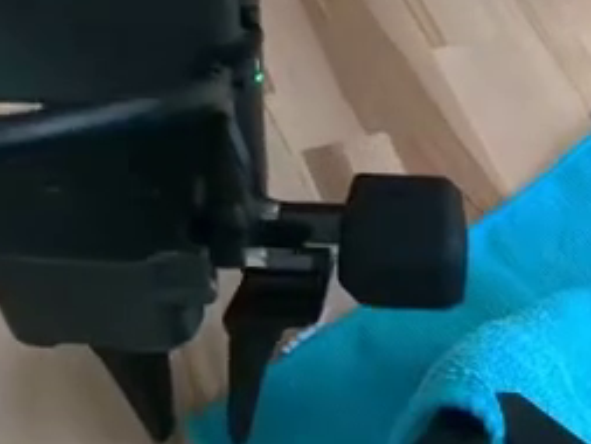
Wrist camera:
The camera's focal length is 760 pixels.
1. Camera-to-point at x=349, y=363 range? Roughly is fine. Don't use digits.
Three hundred millimetres.
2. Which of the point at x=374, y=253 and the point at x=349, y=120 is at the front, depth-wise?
The point at x=374, y=253.
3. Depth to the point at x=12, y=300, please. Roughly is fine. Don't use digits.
One hundred eighty-eight millimetres.
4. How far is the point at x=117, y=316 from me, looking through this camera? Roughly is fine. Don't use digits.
One hundred eighty-eight millimetres.
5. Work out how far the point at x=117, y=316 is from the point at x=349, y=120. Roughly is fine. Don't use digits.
Two hundred twenty-five millimetres.
